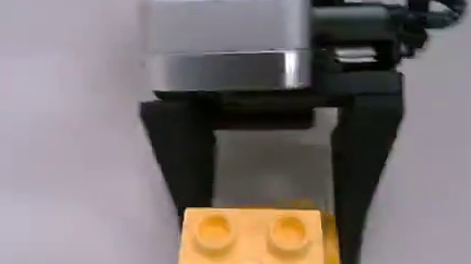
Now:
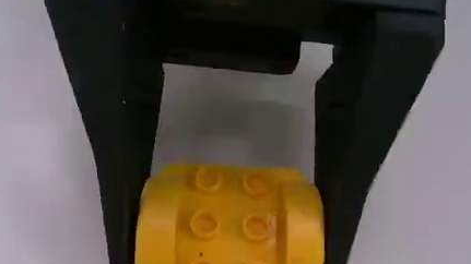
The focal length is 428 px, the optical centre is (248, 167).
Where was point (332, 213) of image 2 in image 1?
moved
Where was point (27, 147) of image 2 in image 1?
[101, 192]
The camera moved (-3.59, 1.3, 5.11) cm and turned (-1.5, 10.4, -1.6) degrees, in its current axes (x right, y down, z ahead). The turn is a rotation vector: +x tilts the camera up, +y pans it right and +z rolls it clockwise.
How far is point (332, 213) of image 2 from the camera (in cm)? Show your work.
Match in image 1: it moved, so can't triangulate
Depth by eye: about 12.2 cm
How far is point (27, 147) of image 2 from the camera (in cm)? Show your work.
Match in image 1: (101, 192)
Lens distortion: small
Corrected for the turn = (101, 192) rotated by (1.5, -10.4, 1.6) degrees = (7, 177)
Parallax in y = 177 - 147 = 30 px
Pixels from centre = 177 - 167 = 10 px
Depth = (focal length * move down - pixels from centre * move ahead) / parallax = (428 * 1.3 - 10 * 5.11) / 30 = (556.4 - 51.1) / 30 = 505.3 / 30 = 16.8 cm
